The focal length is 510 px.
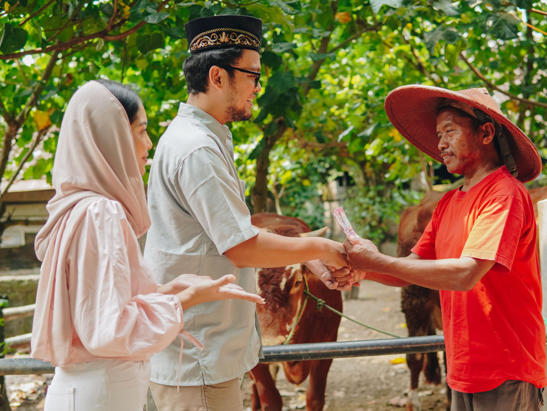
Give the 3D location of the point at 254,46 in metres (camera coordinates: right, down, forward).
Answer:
(-0.08, -0.62, 2.01)

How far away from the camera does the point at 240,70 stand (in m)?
1.94

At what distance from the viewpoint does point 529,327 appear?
192 centimetres

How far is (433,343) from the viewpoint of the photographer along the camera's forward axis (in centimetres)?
244

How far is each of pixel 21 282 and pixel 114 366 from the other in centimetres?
614

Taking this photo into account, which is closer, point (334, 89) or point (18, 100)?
point (18, 100)

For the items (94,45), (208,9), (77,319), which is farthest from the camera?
(94,45)

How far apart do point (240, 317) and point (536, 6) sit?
13.0ft

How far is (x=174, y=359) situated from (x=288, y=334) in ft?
6.05

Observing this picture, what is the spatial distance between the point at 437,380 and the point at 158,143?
436 cm

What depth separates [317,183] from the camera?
11.4 m

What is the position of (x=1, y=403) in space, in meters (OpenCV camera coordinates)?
(-2.34, 1.70, 4.43)

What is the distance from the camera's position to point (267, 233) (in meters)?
1.80

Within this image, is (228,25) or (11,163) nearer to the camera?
(228,25)

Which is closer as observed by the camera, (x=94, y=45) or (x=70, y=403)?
(x=70, y=403)

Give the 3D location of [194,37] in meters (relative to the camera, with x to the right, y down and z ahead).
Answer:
(-0.32, -0.67, 2.04)

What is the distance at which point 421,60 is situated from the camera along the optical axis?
679cm

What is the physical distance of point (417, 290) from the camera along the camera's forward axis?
4.76m

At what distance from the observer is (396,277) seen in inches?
91.5

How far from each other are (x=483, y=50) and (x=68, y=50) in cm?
394

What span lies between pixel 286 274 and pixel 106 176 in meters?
2.41

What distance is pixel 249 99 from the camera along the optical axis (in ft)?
6.56

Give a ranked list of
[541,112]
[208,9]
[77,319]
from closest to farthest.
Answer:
[77,319], [208,9], [541,112]
